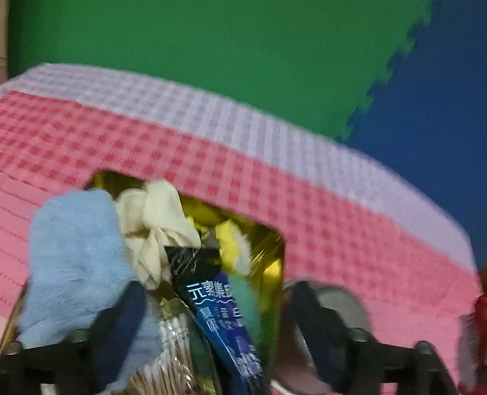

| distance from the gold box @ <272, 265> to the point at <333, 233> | 15 cm |
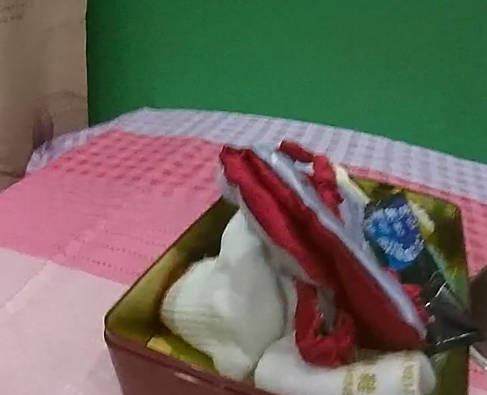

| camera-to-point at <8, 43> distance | 52 cm |
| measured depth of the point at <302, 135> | 59 cm |
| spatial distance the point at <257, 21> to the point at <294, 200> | 53 cm |
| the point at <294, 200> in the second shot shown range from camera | 16 cm |
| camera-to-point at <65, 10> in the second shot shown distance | 60 cm |
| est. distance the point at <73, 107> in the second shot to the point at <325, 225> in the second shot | 66 cm |
